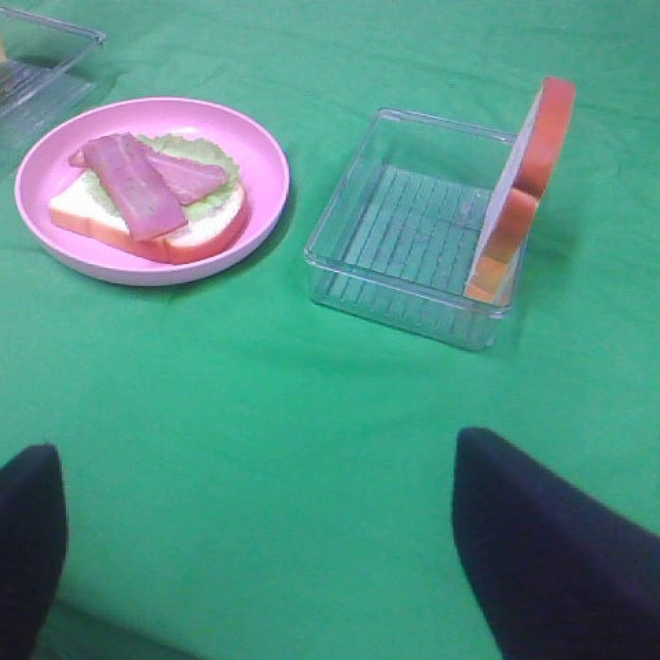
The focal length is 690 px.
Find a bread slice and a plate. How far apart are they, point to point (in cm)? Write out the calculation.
Bread slice: at (81, 209), depth ≈ 50.3 cm
Plate: at (46, 175), depth ≈ 53.9 cm
Difference in the image plane ≈ 4.8 cm
Depth difference = 53.9 - 50.3 = 3.6 cm
Total distance = √(difference in the image plane² + depth difference²) = √(4.8² + 3.6²) = 6.0 cm
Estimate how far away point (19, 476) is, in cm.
10.2
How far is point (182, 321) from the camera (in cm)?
46.4
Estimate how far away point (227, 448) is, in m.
0.401
